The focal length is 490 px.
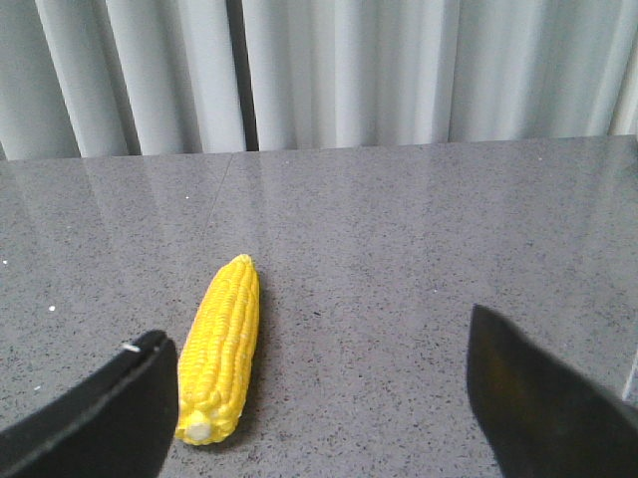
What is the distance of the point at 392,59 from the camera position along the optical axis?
2.168ft

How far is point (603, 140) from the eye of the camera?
2.253 feet

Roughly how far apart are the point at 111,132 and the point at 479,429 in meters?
0.637

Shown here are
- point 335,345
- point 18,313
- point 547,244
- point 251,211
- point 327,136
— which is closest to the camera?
point 335,345

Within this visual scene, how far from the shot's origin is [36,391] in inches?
13.76

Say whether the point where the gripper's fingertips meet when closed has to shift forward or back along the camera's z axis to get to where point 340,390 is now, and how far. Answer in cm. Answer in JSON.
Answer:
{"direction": "forward", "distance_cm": 22.4}

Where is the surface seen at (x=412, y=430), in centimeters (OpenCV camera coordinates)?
(6.1, 12.8, 31.2)

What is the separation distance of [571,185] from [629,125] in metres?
0.205

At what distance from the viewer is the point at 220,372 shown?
299mm

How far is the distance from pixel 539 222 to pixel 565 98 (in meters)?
0.273

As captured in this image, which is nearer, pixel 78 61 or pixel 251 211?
pixel 251 211

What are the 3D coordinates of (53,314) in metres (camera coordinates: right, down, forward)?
(-0.223, 0.074, 0.420)

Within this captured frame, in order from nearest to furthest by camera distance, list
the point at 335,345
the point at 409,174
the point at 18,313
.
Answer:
the point at 335,345, the point at 18,313, the point at 409,174

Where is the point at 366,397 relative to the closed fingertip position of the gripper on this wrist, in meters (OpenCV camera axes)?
(0.031, 0.084, 0.218)

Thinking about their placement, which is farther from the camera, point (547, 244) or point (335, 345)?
point (547, 244)

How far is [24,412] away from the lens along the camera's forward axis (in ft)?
1.098

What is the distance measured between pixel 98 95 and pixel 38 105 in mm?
91

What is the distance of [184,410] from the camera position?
28.6 centimetres

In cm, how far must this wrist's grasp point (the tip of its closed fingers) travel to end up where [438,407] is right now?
23.9

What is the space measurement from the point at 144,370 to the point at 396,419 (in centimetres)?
25.8

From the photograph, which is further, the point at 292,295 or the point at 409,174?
the point at 409,174

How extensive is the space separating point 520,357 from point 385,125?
644 mm

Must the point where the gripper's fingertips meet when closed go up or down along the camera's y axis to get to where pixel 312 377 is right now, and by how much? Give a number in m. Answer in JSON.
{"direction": "down", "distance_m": 0.076}

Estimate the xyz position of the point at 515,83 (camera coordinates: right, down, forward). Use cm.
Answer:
(26.9, -19.4, 66.5)

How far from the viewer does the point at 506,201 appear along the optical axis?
21.77 inches

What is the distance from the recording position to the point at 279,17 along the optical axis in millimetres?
641

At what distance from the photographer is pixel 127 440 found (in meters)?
0.089
